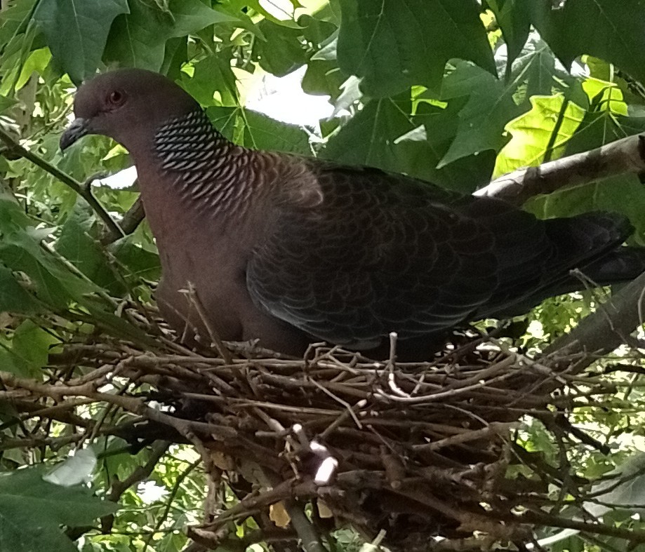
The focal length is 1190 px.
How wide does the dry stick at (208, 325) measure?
3 mm

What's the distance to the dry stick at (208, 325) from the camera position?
505 mm

